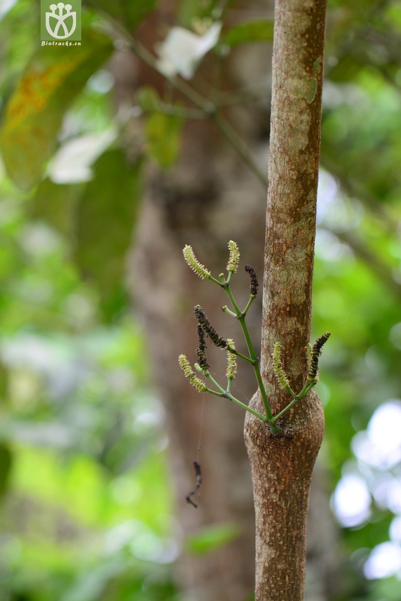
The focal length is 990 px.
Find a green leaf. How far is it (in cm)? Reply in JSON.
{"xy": [108, 224], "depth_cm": 74.4}
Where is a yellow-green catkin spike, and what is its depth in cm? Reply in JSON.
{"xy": [279, 367], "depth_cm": 35.5}
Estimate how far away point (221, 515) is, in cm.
79.5
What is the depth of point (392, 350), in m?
0.943
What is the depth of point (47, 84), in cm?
63.3
